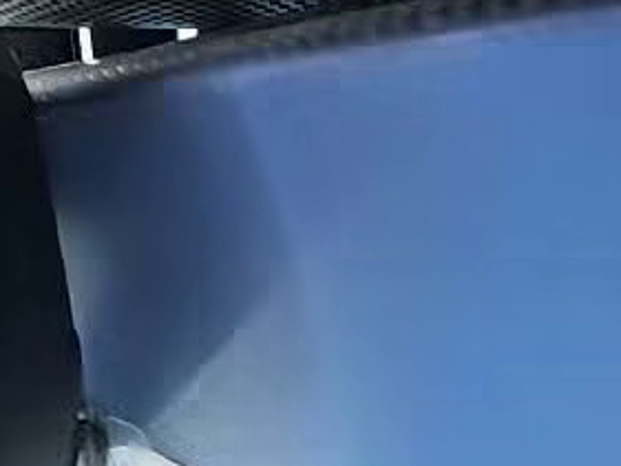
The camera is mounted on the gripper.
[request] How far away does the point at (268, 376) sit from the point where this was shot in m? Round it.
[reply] 0.08m
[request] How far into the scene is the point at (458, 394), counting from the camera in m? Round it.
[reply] 0.07m
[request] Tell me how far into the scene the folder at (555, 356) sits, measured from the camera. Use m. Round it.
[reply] 0.07m
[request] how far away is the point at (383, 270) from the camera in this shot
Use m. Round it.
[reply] 0.07m
